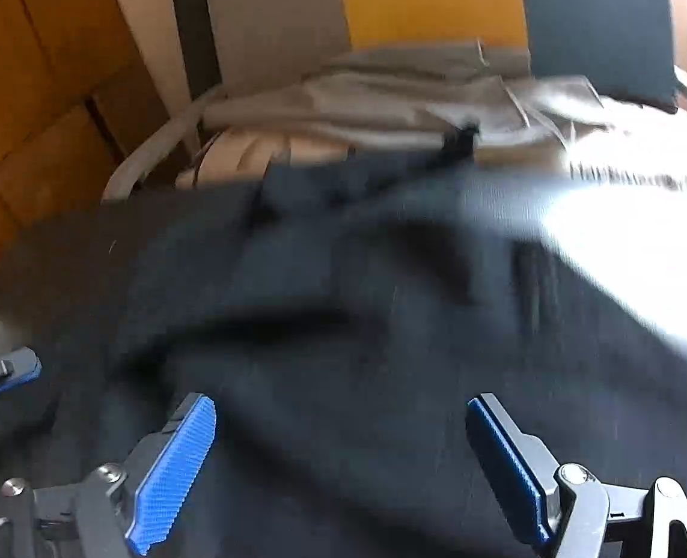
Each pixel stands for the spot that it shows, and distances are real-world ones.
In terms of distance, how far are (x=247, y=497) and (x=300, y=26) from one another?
0.890 m

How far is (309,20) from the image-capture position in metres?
0.695

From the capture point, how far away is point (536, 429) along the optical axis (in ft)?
0.463

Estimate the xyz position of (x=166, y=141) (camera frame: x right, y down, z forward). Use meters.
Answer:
(-0.393, -0.312, 0.723)

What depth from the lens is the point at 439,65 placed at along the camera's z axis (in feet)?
1.906

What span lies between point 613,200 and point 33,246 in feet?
2.665

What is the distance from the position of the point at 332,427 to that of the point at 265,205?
7.02 inches

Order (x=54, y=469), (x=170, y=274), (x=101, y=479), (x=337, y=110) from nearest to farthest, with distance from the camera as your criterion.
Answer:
(x=101, y=479)
(x=54, y=469)
(x=170, y=274)
(x=337, y=110)

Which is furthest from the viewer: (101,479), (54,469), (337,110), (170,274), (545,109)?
(337,110)

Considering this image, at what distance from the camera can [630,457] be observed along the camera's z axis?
0.374ft

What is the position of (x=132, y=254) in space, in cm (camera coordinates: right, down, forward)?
(-22.5, -2.8, 35.0)

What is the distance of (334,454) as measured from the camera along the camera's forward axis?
6.18 inches

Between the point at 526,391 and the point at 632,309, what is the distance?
10.0 cm

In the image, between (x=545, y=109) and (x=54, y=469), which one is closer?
(x=54, y=469)

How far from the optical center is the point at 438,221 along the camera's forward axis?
9.32 inches

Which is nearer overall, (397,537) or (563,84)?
(397,537)

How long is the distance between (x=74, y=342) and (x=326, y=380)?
9.41 inches

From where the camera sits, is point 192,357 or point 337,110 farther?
point 337,110

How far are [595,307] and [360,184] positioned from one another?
0.189m

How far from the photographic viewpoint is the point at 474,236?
0.708ft

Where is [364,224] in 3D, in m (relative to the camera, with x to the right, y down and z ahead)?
(0.015, -0.039, 0.262)

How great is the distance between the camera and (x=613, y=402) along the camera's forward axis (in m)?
0.136

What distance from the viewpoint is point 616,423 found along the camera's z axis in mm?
128
